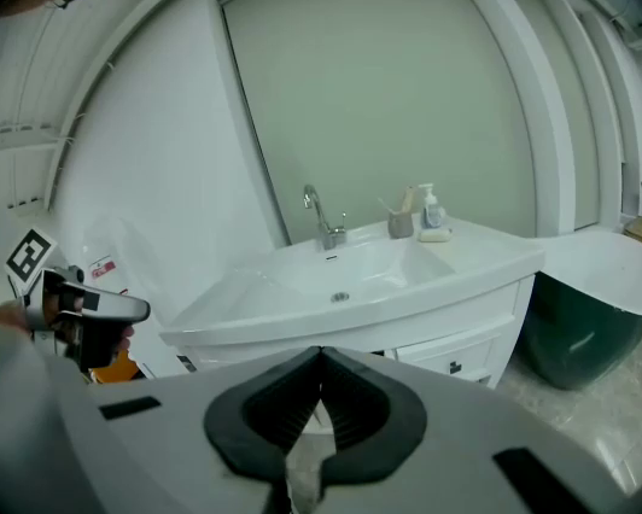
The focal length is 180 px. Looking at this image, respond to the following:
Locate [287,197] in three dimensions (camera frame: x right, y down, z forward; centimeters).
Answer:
(-17.1, -30.9, 91.1)

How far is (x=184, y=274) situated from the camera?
3.259 ft

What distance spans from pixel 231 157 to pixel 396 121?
0.793 m

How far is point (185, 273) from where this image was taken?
0.988m

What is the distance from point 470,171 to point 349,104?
2.299ft

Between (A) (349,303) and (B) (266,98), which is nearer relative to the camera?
(A) (349,303)

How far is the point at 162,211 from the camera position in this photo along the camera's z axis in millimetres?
875

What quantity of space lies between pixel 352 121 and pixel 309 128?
211mm

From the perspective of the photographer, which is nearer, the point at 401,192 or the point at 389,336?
the point at 389,336

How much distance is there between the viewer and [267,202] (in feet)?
2.817

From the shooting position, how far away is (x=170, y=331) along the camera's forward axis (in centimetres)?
40.4

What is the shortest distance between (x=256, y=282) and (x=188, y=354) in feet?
1.147

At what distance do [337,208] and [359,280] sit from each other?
401 mm

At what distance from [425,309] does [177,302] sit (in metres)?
1.465

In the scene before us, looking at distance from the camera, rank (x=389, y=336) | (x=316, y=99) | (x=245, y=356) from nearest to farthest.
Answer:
(x=389, y=336) < (x=245, y=356) < (x=316, y=99)

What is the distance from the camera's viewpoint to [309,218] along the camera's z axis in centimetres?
93.1

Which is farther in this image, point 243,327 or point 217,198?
point 217,198

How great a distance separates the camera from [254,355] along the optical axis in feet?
1.387

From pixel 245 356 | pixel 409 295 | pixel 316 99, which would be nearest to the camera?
pixel 409 295

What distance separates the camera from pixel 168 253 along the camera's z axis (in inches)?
38.01

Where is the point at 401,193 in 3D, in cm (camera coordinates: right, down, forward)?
(39.4, -31.5, 83.1)

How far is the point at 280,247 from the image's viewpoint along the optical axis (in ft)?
2.947

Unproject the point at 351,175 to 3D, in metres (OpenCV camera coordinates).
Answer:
(0.148, -0.395, 0.835)
